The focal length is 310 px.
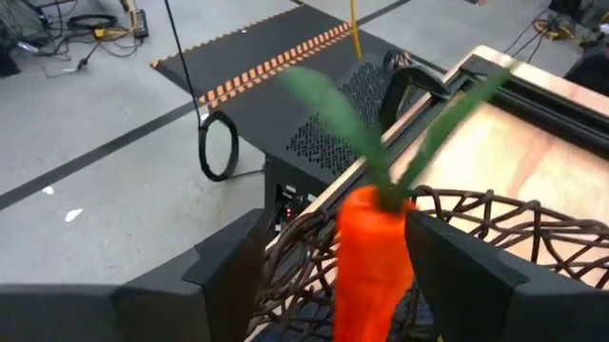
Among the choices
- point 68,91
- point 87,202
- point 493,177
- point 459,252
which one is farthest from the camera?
point 68,91

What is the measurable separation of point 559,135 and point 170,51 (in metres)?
2.025

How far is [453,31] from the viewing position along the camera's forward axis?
2.538 meters

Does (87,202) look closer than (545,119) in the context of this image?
No

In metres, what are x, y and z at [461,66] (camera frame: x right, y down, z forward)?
(0.223, -0.155, 0.443)

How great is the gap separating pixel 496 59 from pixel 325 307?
0.504m

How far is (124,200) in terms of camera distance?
3.975 feet

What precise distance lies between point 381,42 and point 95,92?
1.865 meters

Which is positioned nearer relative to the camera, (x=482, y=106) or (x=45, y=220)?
(x=482, y=106)

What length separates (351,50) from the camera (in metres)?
2.130

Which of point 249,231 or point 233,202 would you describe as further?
point 233,202

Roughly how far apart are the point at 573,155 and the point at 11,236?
1.554 metres

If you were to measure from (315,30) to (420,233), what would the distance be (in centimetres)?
241.7

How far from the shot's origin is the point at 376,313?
0.129 m

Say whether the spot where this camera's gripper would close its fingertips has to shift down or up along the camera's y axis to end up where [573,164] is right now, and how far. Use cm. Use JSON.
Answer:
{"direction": "up", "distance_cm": 3.0}

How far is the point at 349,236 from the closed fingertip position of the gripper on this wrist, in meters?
0.010

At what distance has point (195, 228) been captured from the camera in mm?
1164

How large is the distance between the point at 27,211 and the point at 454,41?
9.312 ft

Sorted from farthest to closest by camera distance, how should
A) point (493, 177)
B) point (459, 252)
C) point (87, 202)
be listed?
point (87, 202) > point (493, 177) > point (459, 252)

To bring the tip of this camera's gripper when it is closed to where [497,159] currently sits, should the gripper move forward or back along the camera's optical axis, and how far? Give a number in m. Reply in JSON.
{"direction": "forward", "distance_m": 0.245}

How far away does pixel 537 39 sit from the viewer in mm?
2640

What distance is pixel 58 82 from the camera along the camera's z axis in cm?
160.9

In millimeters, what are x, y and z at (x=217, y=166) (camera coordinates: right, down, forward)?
(-389, -31, 1337)

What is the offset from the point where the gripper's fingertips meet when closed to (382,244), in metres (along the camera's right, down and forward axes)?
(0.017, 0.007, 0.003)

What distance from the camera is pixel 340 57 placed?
6.737ft

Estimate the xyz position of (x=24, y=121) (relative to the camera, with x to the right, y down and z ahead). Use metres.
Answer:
(-1.312, -0.245, 1.415)

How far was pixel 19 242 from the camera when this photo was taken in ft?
3.488
